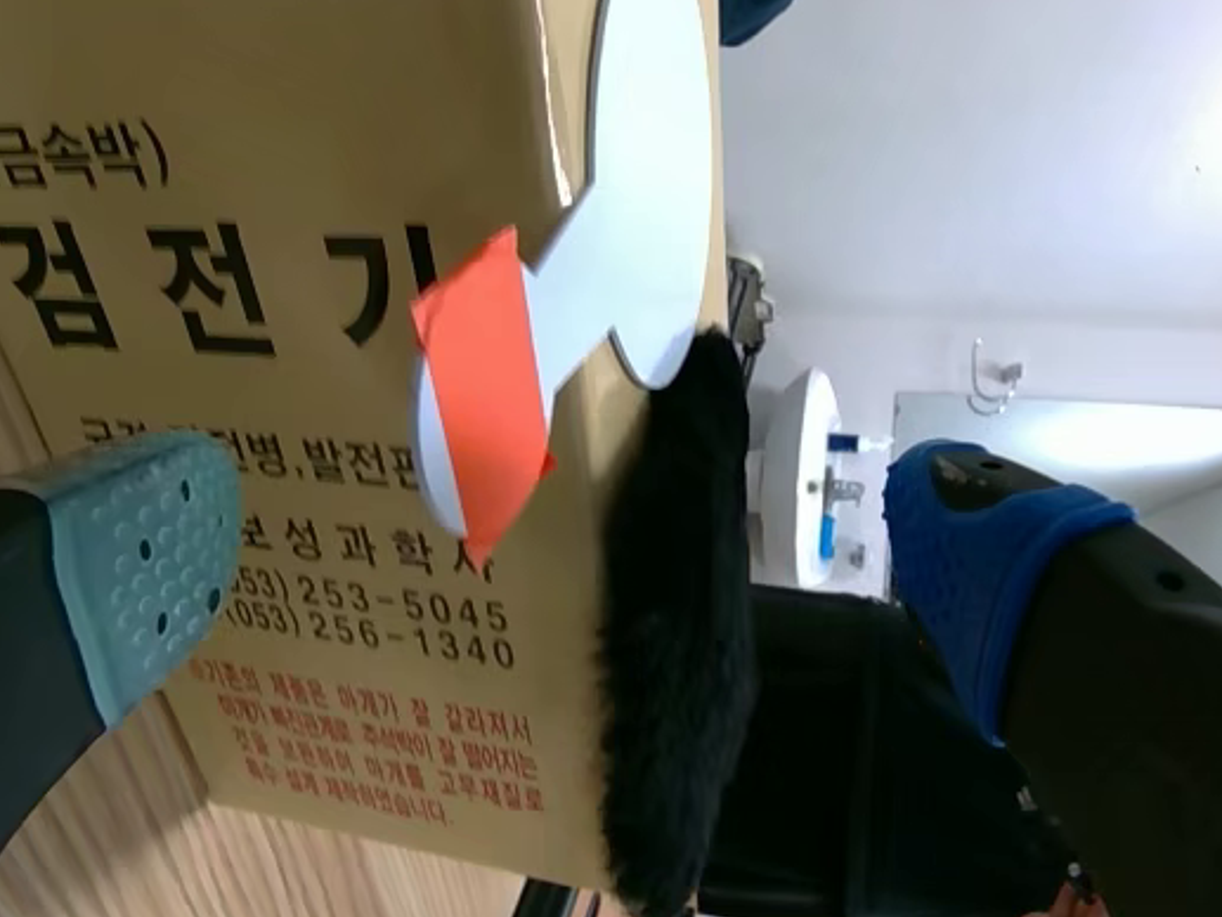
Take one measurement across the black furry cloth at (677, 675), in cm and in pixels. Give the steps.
Physical span ≈ 10.1 cm
Endpoints: (674, 379), (681, 909)
Span in pixels = √((681 - 674)² + (909 - 379)²) = 530 px
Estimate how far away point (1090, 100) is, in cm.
150.2
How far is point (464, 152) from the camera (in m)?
0.111
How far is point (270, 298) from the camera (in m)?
0.129
